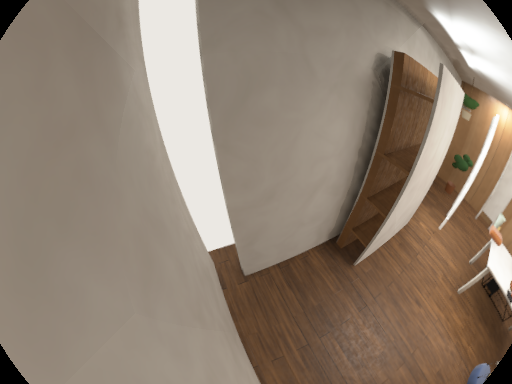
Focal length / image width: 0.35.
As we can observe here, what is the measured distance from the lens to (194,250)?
1.148 m

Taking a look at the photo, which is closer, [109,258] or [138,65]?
[109,258]

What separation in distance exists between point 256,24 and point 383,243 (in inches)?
110.59

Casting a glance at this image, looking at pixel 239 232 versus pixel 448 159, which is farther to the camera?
pixel 448 159

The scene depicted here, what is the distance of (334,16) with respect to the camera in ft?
2.055

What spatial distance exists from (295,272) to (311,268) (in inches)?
8.44

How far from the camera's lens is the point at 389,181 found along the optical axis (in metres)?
1.600

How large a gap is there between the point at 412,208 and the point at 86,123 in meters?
2.948

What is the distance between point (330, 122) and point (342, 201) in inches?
40.60

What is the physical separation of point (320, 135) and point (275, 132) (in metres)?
0.366

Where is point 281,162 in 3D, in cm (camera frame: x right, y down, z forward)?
(17.0, -19.7, 117.6)

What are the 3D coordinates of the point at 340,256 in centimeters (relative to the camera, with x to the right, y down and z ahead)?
(113.6, 86.7, 212.1)

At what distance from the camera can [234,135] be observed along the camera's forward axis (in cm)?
93.6

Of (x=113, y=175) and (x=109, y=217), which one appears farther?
(x=113, y=175)

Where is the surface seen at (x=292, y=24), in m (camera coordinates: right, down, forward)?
(0.190, -0.871, 0.629)

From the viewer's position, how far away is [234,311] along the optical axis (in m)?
1.681

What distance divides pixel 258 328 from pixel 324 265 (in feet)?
3.691

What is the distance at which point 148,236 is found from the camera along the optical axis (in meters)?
0.453

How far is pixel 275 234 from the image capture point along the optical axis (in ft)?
5.526

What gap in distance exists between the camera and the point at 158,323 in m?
0.288

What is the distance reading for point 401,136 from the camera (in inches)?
47.22

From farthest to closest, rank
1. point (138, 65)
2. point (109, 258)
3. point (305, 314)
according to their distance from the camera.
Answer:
point (305, 314) → point (138, 65) → point (109, 258)

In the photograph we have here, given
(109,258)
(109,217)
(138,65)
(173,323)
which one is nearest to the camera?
(109,258)
